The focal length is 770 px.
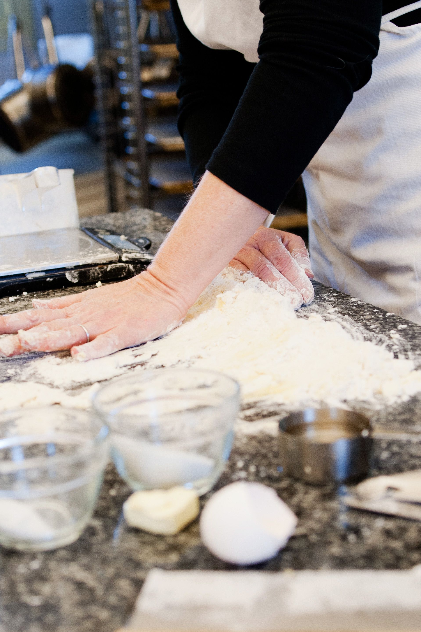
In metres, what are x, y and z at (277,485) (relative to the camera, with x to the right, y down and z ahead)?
(0.05, 0.12, 0.56)

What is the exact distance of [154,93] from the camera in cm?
269

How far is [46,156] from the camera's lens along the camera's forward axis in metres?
4.86

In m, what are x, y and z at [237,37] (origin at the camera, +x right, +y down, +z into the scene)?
(0.04, -0.39, 1.11)

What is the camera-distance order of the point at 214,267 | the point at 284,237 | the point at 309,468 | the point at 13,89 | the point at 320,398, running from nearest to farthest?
the point at 309,468 → the point at 320,398 → the point at 214,267 → the point at 284,237 → the point at 13,89

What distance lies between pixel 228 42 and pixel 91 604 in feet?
2.94

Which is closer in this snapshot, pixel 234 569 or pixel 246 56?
pixel 234 569

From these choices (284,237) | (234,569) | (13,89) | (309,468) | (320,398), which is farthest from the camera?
(13,89)

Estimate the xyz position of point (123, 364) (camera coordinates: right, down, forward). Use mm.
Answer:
(-93, 52, 823)

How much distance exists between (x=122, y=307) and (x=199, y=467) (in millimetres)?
374

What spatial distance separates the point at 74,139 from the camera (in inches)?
197

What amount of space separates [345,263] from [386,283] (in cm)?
11

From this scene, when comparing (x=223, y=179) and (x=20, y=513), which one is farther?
(x=223, y=179)

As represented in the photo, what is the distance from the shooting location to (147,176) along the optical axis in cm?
282

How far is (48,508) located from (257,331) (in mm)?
408

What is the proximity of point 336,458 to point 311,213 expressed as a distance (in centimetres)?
79

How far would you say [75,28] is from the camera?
15.1 feet

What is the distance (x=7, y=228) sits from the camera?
49.8 inches

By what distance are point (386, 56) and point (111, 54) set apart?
237 centimetres

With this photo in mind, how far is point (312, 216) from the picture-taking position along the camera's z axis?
1288 mm

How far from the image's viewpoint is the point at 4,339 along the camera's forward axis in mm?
882

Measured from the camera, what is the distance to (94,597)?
0.44m

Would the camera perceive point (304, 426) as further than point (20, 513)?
Yes
